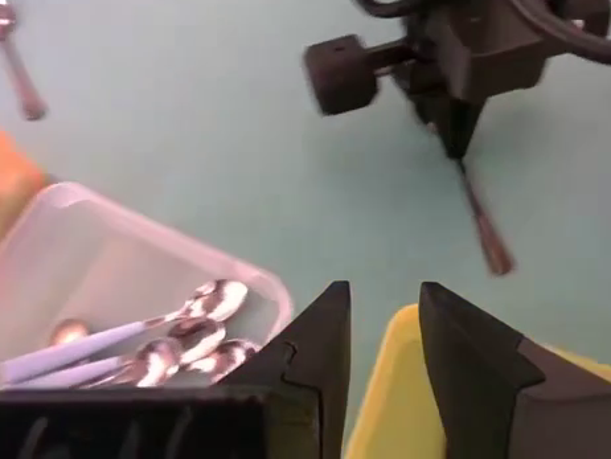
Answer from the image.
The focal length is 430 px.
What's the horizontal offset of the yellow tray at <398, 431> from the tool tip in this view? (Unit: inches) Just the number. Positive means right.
0.8
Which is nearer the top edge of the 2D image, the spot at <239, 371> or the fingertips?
the fingertips
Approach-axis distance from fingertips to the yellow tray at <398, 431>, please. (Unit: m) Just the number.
0.110
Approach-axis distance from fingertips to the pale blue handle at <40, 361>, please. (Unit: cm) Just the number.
13.3
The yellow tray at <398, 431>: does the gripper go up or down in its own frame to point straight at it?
down
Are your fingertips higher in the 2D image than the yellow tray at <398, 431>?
yes
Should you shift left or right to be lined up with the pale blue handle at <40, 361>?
left
